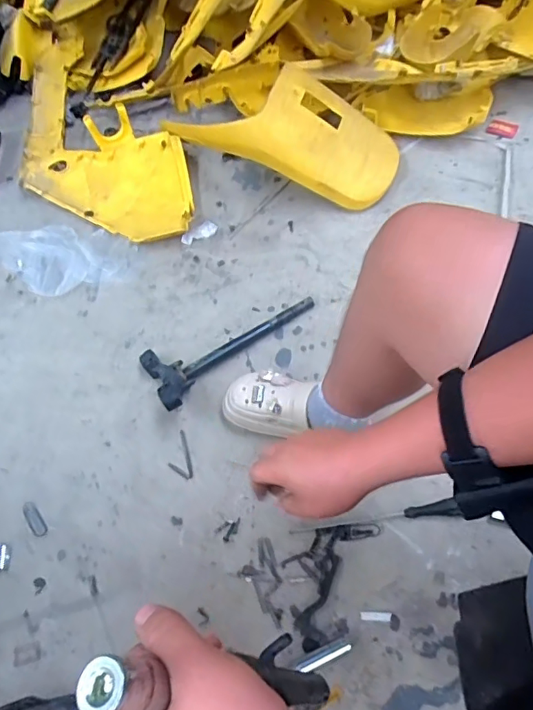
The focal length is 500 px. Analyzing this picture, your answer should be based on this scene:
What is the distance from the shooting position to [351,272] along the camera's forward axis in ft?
3.579

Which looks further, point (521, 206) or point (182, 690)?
point (521, 206)

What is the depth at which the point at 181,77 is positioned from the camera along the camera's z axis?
1.400m

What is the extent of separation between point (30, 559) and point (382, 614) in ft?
1.966

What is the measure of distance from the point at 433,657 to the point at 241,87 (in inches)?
51.28

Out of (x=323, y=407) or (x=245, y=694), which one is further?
(x=323, y=407)

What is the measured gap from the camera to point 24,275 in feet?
3.853

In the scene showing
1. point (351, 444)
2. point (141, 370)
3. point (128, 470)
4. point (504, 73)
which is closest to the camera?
point (351, 444)

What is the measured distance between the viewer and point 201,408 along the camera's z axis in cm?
96.7

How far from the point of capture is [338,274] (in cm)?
109.4

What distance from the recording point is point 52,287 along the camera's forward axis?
1154 mm

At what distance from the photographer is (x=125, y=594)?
822 millimetres

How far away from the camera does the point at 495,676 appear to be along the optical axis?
607 mm

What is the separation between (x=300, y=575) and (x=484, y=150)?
1.083 meters

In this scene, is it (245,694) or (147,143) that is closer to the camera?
(245,694)

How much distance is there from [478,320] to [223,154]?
0.993m

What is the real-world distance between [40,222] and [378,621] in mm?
1148

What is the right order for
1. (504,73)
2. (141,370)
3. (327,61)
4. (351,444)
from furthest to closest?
1. (327,61)
2. (504,73)
3. (141,370)
4. (351,444)

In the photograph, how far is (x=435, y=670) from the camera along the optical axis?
739mm

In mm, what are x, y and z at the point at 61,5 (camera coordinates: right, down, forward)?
(-590, -1007, 1440)

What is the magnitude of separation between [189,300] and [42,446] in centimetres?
42.5

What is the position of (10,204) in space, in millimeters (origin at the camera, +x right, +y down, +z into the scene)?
(-665, -391, 1300)

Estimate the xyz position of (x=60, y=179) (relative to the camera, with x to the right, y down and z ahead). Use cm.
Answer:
(-53.6, -45.5, 129.9)
